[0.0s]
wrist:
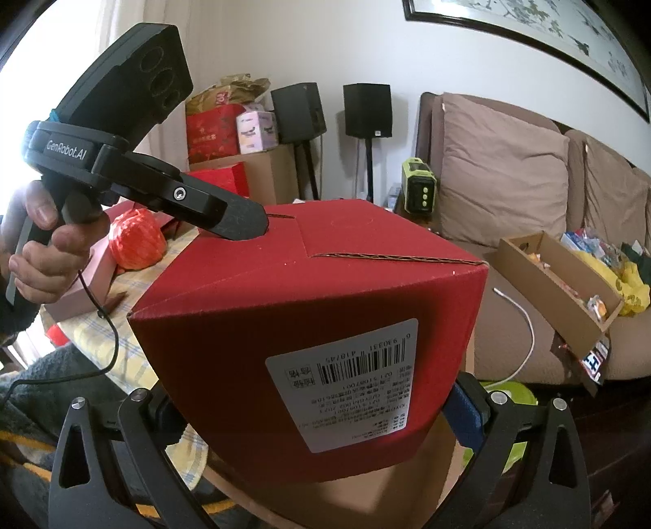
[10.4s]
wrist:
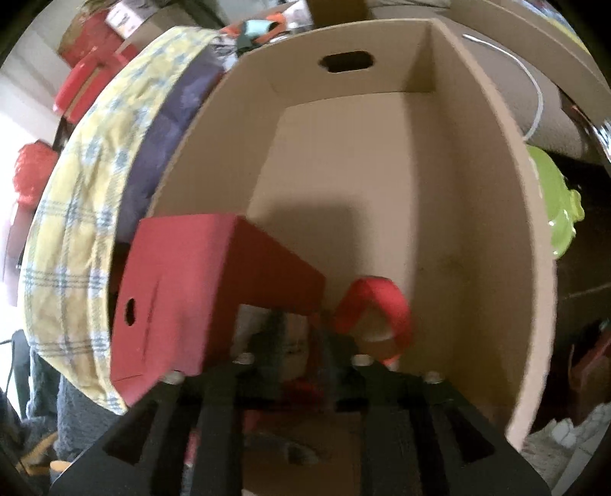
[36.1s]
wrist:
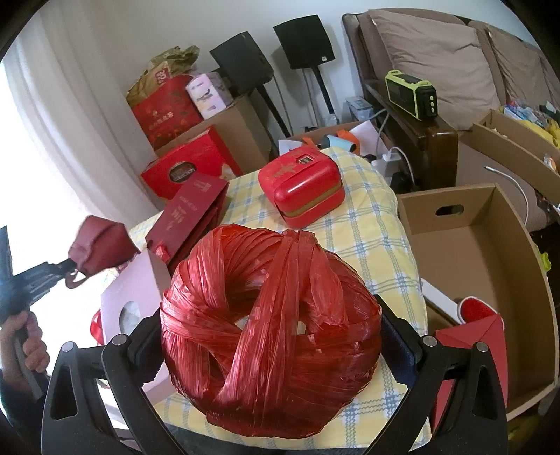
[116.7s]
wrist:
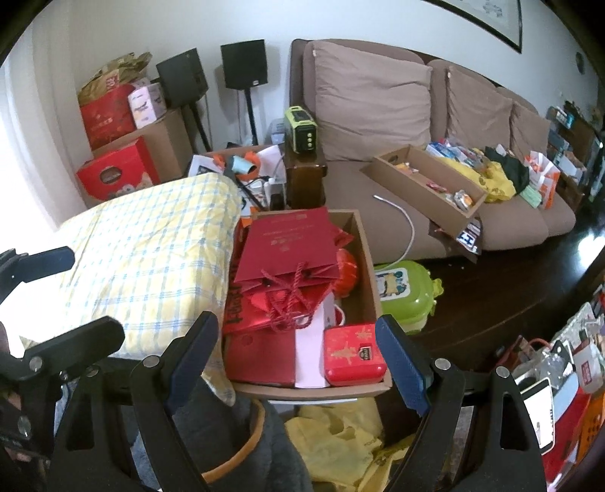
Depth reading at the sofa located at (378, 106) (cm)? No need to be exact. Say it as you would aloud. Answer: Seventy-two centimetres.
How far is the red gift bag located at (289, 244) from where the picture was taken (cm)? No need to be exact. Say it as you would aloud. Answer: Thirty-five centimetres.
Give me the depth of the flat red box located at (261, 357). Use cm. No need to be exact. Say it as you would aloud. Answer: Twenty-nine centimetres.
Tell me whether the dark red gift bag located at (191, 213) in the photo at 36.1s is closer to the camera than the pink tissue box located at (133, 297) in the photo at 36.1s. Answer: No.
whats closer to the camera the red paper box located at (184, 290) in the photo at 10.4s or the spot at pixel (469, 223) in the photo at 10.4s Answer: The red paper box located at (184, 290) in the photo at 10.4s.
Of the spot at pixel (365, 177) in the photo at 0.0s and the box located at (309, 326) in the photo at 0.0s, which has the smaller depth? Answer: The box located at (309, 326) in the photo at 0.0s.
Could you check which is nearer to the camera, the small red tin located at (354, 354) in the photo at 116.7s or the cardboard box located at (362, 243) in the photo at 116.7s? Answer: The small red tin.
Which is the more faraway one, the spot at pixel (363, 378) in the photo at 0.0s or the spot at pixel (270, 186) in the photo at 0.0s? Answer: The spot at pixel (270, 186) in the photo at 0.0s.
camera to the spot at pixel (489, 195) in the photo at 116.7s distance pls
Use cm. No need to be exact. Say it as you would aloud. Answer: Sixty-one centimetres.
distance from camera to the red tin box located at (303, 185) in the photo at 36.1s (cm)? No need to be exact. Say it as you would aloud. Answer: Twenty-one centimetres.
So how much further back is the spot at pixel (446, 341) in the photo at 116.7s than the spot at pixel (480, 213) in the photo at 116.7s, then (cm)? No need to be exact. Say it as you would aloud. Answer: Eleven centimetres.
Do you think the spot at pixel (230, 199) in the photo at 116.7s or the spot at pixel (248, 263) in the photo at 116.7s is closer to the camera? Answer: The spot at pixel (248, 263) in the photo at 116.7s.
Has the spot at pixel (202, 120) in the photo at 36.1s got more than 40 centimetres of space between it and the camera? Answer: Yes.
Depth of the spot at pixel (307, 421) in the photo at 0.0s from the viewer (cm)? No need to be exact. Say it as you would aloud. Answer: Six centimetres.
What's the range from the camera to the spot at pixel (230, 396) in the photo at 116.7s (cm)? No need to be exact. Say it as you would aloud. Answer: Twenty-six centimetres.
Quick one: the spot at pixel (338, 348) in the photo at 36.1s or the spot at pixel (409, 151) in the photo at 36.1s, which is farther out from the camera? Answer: The spot at pixel (409, 151) in the photo at 36.1s.
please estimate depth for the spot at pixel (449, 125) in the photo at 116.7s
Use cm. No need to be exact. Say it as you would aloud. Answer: Eighty-one centimetres.
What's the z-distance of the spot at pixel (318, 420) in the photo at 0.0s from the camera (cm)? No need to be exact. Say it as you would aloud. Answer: Six centimetres.
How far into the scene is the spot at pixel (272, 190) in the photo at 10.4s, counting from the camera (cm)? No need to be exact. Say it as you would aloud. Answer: Twenty-four centimetres.
